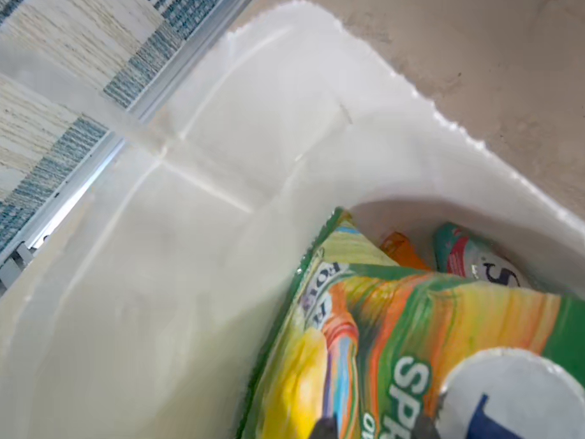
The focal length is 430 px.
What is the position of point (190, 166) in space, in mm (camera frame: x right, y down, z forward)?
(-25, -13, 118)

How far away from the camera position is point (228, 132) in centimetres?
11.8

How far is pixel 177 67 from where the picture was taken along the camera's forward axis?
1.644 feet

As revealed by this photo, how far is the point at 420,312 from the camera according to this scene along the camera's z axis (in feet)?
0.375

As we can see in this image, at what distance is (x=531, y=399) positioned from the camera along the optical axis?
84 millimetres

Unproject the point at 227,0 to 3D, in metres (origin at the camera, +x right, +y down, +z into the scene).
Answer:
(-0.072, -0.243, 0.524)

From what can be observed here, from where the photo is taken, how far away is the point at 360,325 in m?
0.128

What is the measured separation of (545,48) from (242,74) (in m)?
0.334

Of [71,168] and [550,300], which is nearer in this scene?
[550,300]

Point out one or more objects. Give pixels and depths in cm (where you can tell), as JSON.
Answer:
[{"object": "green packet", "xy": [496, 314], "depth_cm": 9.7}, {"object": "teal packet", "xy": [471, 257]}]

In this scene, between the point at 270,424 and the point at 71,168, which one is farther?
the point at 71,168

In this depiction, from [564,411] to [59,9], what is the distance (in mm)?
505

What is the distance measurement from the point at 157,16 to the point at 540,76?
41.1cm

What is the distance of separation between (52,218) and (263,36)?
0.493m

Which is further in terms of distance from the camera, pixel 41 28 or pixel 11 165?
pixel 11 165

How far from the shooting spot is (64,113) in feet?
1.686

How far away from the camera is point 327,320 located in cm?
13.9

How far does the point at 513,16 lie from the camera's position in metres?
0.348
